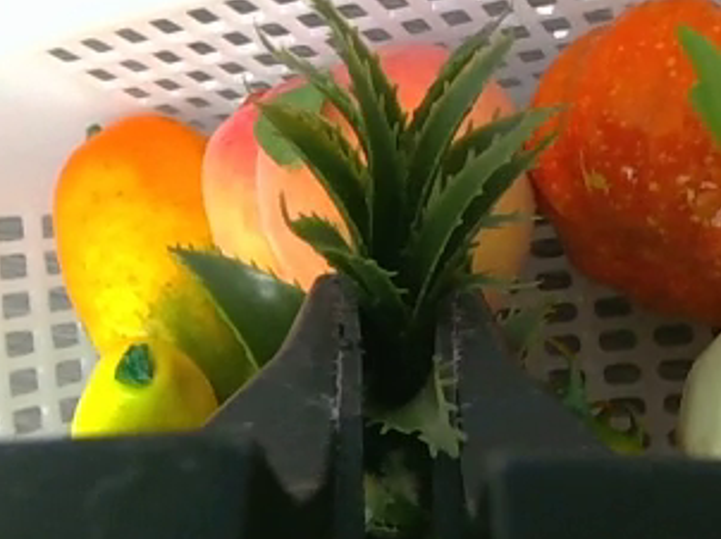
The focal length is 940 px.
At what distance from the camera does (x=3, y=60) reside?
23.2 centimetres

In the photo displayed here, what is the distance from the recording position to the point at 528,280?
0.889 ft

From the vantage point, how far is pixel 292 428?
0.286ft

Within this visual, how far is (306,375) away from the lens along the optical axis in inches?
3.99

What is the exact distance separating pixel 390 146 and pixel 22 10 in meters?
0.127

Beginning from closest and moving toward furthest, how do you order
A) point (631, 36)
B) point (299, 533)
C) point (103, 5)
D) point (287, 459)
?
point (299, 533) < point (287, 459) < point (631, 36) < point (103, 5)

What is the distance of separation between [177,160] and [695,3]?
136 millimetres

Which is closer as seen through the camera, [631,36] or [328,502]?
[328,502]

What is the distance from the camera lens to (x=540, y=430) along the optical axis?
8.6 centimetres

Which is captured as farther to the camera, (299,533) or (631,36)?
(631,36)

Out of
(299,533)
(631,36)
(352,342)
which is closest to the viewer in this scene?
(299,533)

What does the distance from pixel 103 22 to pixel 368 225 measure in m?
0.114

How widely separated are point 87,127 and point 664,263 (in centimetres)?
16.0

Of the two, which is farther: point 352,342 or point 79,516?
point 352,342

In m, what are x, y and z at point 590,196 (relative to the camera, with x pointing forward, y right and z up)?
(0.199, 0.050, 0.016)

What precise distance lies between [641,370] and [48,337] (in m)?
0.165

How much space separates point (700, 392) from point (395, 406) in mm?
77

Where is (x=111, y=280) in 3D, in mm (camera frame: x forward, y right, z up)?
(247, -64, -2)

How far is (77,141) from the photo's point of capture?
0.866 feet

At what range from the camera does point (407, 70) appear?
21.2 centimetres

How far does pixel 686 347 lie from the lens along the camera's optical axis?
254mm

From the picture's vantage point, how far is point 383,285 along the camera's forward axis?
0.427ft

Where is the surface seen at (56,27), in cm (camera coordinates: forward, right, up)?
(21.9, -7.1, 5.7)
